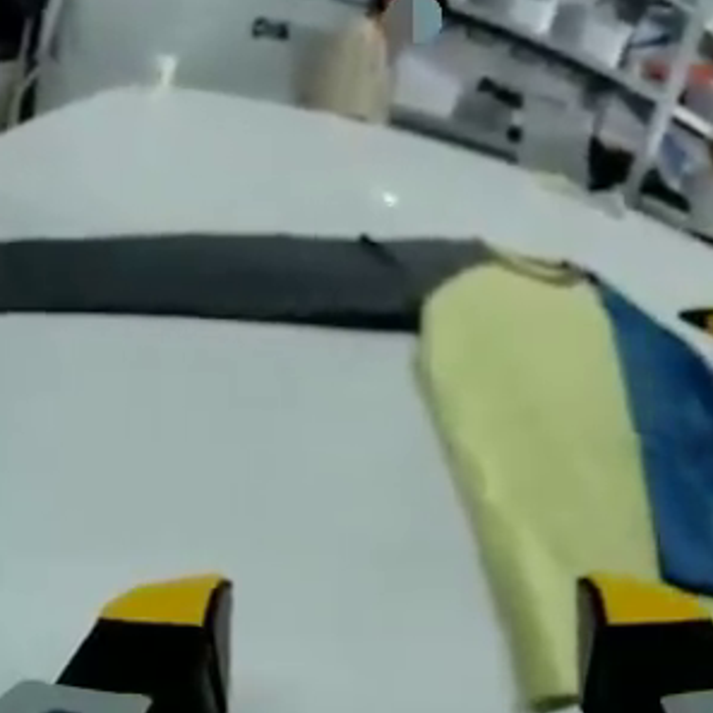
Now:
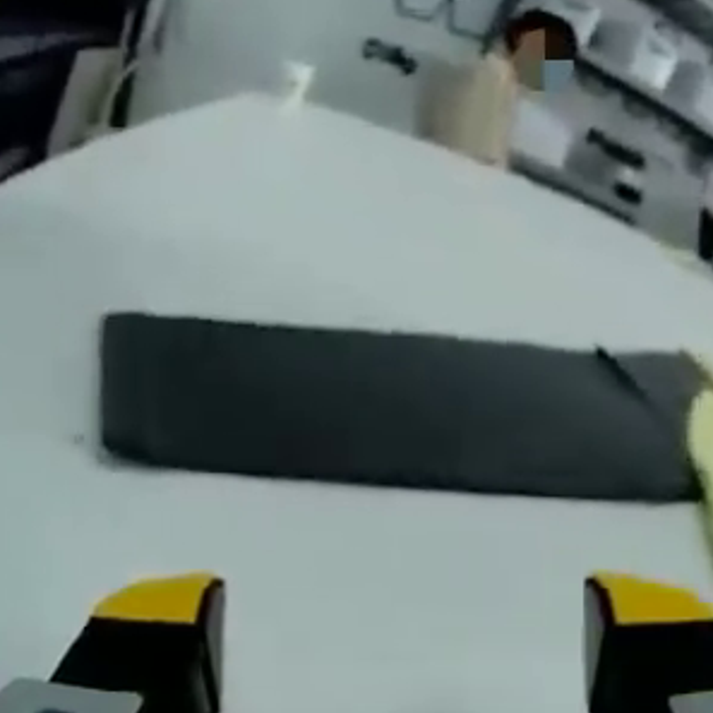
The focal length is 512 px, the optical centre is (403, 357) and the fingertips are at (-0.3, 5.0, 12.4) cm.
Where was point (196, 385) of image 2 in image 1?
[22, 273]
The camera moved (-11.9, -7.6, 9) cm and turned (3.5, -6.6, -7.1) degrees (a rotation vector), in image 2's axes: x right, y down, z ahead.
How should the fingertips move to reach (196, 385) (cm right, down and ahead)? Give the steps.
Match in image 1: (22, 273)
Lens distortion: too large to triangulate
Depth: about 19.9 cm
Right of the camera: about -8.5 cm
Down from the camera: about 1.1 cm
From the fingertips = (right, down, depth) - fingertips = (-8.5, 1.1, 19.9) - (-0.3, 5.0, 12.4) = (-8.2, -3.9, 7.5) cm
Between the fingers? no
